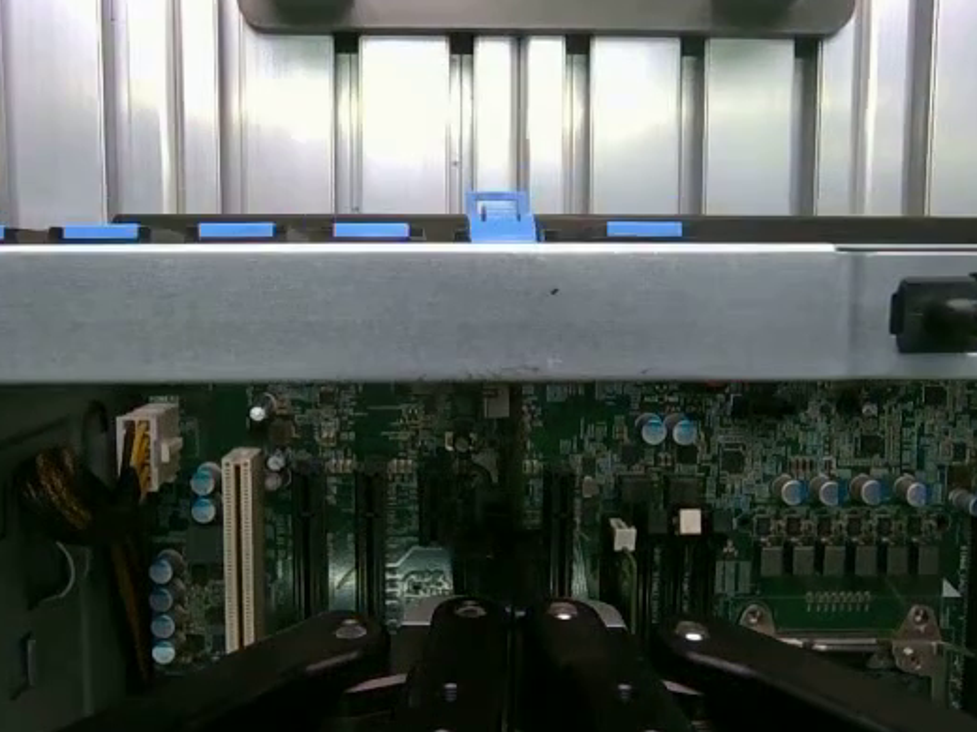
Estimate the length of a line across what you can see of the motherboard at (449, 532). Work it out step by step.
Real span ≈ 27.5 cm
Edges: (148, 527), (967, 542)
Apparent span = √((967 − 148)² + (542 − 527)²) = 819 px
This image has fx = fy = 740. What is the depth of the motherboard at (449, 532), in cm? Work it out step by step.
Distance = focal length × real span / apparent span = 740 × 27.5 / 819 = 24.8 cm
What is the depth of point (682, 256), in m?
0.089
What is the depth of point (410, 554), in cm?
24.5
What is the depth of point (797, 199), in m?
0.258
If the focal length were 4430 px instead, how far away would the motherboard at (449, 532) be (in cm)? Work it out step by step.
Distance = focal length × real span / apparent span = 4430 × 27.5 / 819 = 148.7 cm
